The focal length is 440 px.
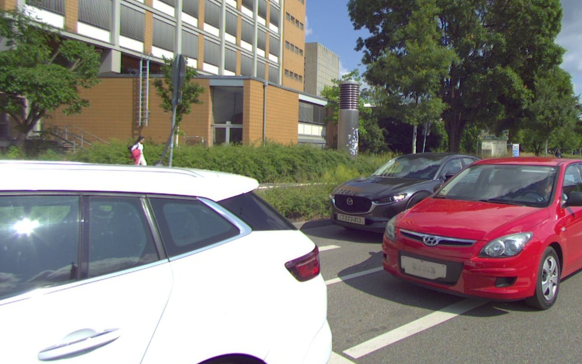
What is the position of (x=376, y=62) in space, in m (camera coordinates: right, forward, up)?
(2.52, 12.71, 3.38)

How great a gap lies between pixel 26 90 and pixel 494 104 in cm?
2825

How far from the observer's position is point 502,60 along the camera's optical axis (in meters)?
28.4

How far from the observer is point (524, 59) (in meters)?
28.0

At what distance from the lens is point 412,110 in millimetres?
12287

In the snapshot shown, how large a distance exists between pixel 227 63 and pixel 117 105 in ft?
63.7

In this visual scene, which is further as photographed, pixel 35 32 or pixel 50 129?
pixel 50 129

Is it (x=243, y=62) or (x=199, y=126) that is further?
(x=243, y=62)

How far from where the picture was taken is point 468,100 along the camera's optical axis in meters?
29.1

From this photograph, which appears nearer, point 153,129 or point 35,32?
point 35,32

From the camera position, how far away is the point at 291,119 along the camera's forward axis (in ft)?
96.1

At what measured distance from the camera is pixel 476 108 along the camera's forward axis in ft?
98.5

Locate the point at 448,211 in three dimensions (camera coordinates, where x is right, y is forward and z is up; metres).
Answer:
(1.67, 4.59, -0.31)

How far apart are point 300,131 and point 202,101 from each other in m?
8.40

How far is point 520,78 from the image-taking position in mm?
27481

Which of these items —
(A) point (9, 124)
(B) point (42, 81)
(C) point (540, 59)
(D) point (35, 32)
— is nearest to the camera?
(D) point (35, 32)

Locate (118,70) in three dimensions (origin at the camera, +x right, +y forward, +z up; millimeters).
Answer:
(-11991, 31418, 7521)

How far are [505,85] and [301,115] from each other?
14.2 metres

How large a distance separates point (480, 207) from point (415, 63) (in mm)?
8941

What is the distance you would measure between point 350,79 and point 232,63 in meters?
24.4

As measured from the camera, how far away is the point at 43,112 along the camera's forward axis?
24.6m

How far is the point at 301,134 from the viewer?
1233 inches

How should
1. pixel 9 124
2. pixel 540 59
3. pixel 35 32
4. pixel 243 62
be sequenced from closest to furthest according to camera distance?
pixel 35 32, pixel 9 124, pixel 540 59, pixel 243 62
